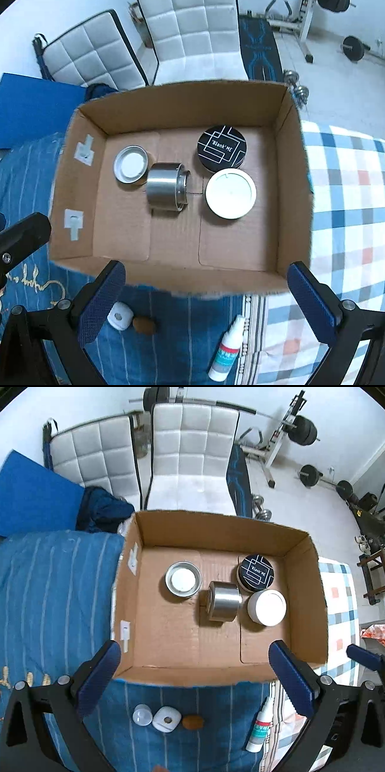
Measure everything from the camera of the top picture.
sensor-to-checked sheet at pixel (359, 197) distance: 0.270m
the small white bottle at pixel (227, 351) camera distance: 0.240m
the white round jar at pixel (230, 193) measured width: 0.065m
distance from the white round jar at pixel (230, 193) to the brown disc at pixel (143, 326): 0.248m
